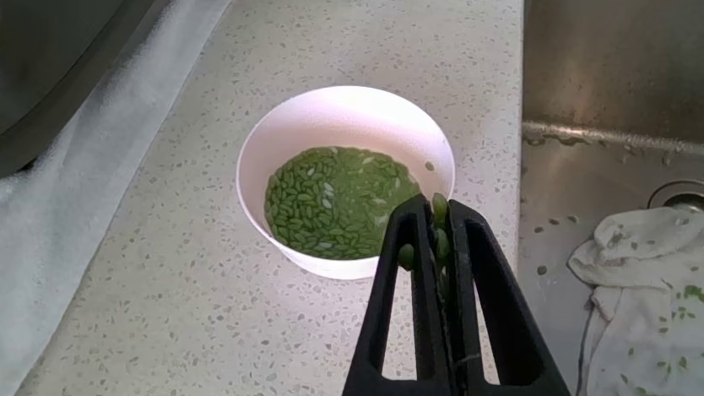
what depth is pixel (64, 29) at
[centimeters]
Approximately 28.8 centimeters
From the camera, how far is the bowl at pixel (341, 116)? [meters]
Approximately 0.344 meters
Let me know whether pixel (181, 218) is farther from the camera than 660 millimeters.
Nope
